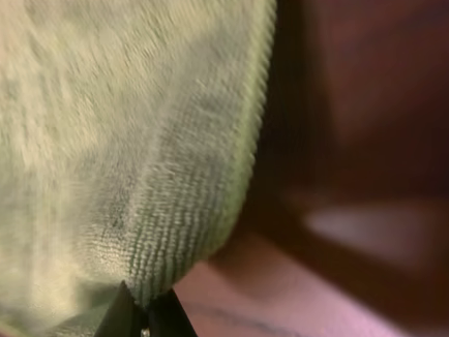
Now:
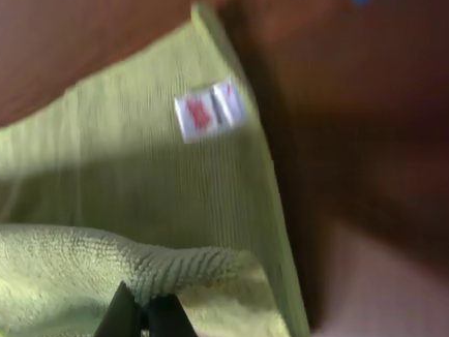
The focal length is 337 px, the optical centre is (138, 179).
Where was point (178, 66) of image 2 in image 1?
out of view
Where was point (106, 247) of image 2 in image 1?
moved
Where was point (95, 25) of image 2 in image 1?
out of view
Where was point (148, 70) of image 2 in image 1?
out of view
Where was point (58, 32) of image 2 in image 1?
out of view
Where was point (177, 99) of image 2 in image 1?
out of view
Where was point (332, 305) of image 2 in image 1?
out of view
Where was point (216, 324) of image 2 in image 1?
out of view
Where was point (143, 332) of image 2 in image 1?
on the gripper
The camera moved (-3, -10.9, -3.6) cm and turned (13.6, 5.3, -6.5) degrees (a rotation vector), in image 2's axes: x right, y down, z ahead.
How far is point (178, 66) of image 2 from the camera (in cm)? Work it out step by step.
In image 1: out of view, so can't triangulate
Depth ≈ 17.4 cm
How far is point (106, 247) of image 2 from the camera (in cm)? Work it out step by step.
In image 1: it moved, so can't triangulate
Depth ≈ 10.5 cm
